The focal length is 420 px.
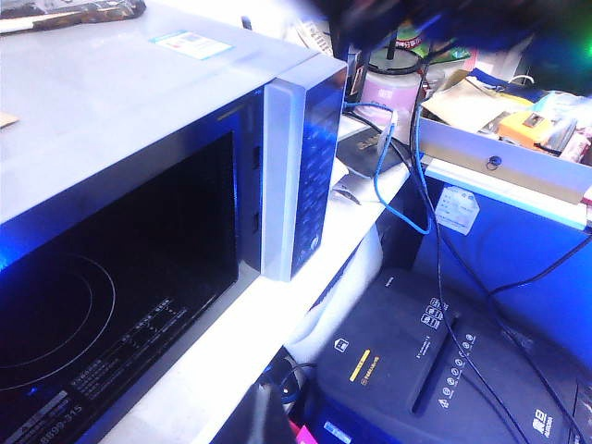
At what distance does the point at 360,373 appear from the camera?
2.341ft

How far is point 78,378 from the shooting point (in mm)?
364

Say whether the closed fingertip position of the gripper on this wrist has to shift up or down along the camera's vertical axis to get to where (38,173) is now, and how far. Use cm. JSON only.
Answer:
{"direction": "up", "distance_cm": 6.5}

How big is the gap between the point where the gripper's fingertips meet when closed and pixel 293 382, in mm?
688

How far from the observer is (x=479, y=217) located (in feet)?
2.514

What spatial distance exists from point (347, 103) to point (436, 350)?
490 millimetres

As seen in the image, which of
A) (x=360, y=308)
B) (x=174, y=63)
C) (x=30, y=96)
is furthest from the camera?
(x=360, y=308)

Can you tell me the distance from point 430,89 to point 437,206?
28.4 cm

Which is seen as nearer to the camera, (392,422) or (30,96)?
(30,96)

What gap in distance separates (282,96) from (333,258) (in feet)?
0.927

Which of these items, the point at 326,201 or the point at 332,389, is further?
the point at 332,389

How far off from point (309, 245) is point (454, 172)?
1.236 ft

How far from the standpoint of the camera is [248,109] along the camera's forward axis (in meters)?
0.343

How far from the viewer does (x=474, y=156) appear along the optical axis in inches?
29.25

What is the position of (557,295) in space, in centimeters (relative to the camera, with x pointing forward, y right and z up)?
(76.0, 45.6, -13.1)

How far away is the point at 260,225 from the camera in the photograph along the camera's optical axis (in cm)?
46.1

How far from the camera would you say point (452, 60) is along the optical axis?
944mm

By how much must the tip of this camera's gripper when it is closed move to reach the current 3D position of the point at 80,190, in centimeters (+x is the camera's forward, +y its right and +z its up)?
(13.7, -11.3, 5.6)

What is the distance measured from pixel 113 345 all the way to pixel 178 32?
0.302 meters

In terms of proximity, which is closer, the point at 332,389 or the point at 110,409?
the point at 110,409

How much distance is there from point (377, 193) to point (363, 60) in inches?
11.75

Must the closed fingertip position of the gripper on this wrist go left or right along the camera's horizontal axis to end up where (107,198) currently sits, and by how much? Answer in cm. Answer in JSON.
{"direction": "left", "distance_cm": 10.8}

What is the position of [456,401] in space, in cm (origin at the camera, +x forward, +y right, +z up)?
(68.9, 24.9, -29.2)

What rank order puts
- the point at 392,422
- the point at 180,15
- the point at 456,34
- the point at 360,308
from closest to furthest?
the point at 456,34, the point at 180,15, the point at 392,422, the point at 360,308

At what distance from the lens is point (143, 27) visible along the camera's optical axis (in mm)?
406

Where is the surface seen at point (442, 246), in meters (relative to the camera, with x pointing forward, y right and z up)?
(0.843, 0.278, -0.047)

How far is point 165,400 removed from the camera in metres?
0.408
